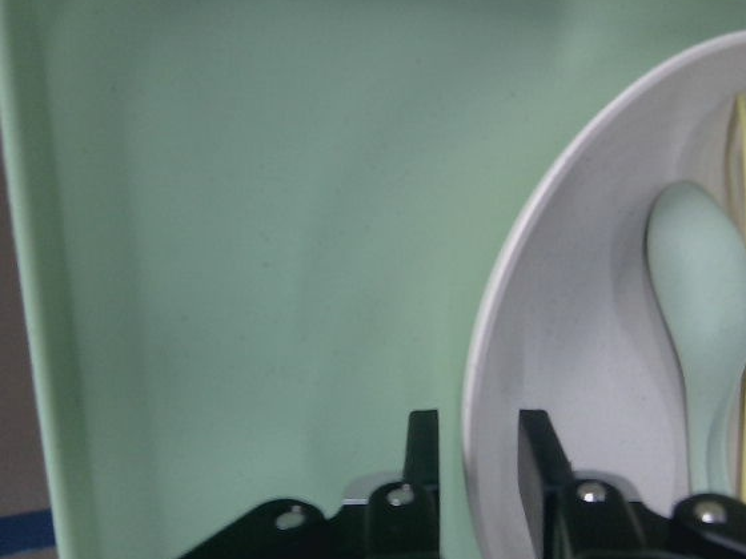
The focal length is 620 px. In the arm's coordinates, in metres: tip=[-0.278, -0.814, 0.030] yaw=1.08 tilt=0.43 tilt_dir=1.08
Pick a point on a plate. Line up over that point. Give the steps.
Plate: pixel (569, 342)
Spot straight below the gripper: (482, 450)
Gap right in the picture ≈ 0.029 m
Gap up in the picture ≈ 0.024 m
Picture right, in the arm's axes = (cos(yaw), sin(yaw)) = (cos(1.08), sin(1.08)) = (0.471, 0.882)
Picture up, in the arm's axes = (-sin(yaw), cos(yaw)) = (-0.882, 0.471)
Move = gap right · picture right + gap up · picture up = 0.029 · (0.471, 0.882) + 0.024 · (-0.882, 0.471) = (-0.008, 0.037) m
New position = tip + move = (-0.278, -0.814) + (-0.008, 0.037) = (-0.286, -0.777) m
Length of the move = √((-0.008)² + 0.037²) = 0.038 m
Lined up before the move (within 0.02 m)? 0.038 ≥ 0.02, so no
